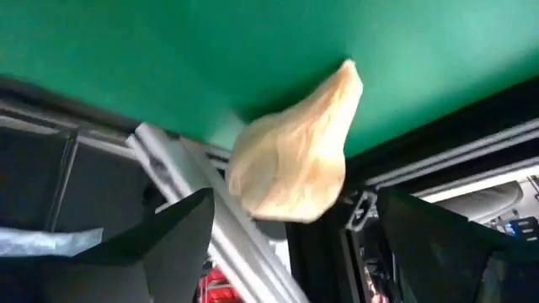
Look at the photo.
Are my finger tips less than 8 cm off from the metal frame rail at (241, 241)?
yes
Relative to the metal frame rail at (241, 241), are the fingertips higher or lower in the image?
higher
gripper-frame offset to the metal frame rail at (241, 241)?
2.6 cm to the left, 2.6 cm down and 0.6 cm forward
